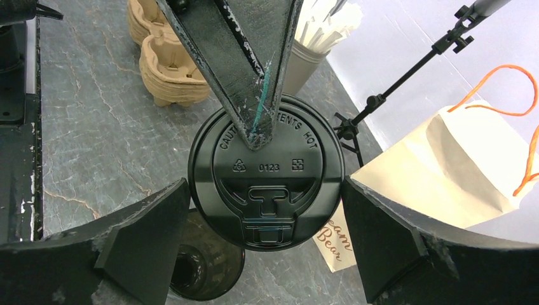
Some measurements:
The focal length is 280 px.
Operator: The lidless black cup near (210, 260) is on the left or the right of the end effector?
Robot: That's left.
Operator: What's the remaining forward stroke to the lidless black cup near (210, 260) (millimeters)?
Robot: Something like 30 millimeters.
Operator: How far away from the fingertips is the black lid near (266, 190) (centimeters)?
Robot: Something like 0.8 centimeters.
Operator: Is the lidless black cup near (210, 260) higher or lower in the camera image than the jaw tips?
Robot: In the camera image, the lidless black cup near (210, 260) appears lower than the jaw tips.
